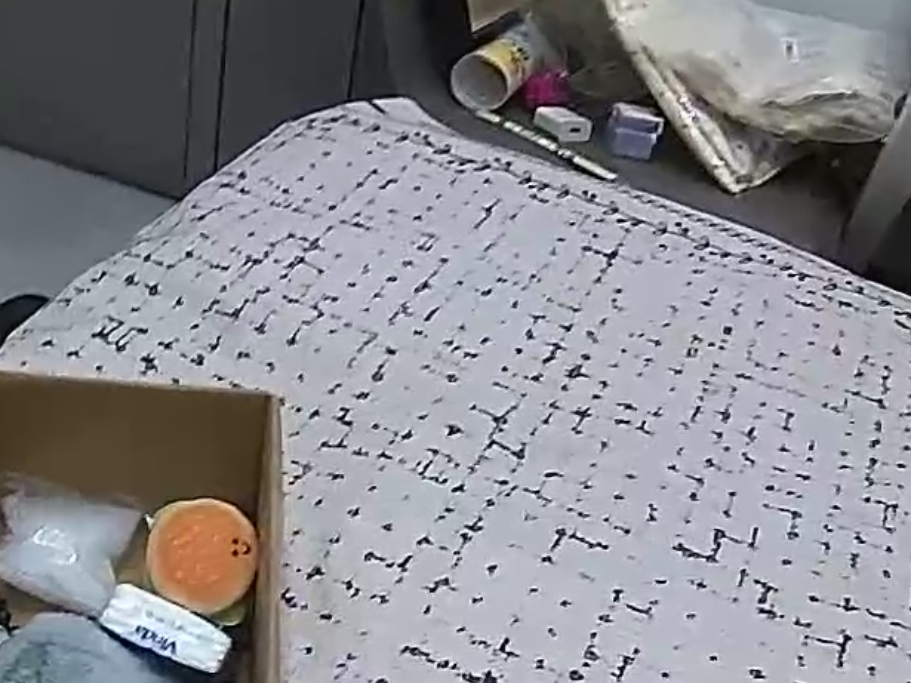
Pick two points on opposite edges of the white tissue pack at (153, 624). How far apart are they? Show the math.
Real span ~ 5.2 cm
Edges: (106, 603), (226, 658)
Apparent span = sqrt((226 - 106)**2 + (658 - 603)**2) = 132 px
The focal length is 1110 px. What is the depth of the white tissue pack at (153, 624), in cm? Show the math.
Depth = focal length * real span / apparent span = 1110 * 5.2 / 132 = 43.7 cm
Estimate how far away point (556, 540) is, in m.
0.570
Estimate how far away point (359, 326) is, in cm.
68.6
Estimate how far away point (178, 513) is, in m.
0.485
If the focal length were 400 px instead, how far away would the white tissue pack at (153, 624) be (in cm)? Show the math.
Depth = focal length * real span / apparent span = 400 * 5.2 / 132 = 15.8 cm
